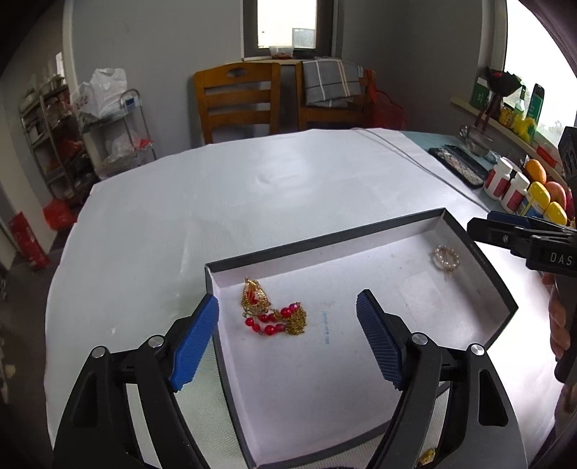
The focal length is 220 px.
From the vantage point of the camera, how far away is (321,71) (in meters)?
0.822

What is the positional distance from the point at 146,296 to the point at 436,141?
2.470ft

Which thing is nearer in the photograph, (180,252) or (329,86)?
(180,252)

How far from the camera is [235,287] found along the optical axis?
8.13 inches

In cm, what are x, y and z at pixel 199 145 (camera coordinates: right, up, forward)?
(-49.1, 51.2, 107.8)

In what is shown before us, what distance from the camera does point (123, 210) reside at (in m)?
0.290

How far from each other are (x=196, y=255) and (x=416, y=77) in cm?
126.9

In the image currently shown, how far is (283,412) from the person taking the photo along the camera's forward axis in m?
0.132

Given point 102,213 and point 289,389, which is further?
point 102,213

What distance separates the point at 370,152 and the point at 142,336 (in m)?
0.478

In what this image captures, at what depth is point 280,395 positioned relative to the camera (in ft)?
0.466

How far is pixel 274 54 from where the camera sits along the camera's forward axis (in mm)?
830

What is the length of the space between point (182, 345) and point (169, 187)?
0.325m

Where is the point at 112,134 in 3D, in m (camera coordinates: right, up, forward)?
(-0.833, 0.493, 0.717)

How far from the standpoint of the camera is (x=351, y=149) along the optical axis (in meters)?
0.411

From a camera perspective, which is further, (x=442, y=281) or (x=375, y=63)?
(x=375, y=63)

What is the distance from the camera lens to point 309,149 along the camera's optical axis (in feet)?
1.330
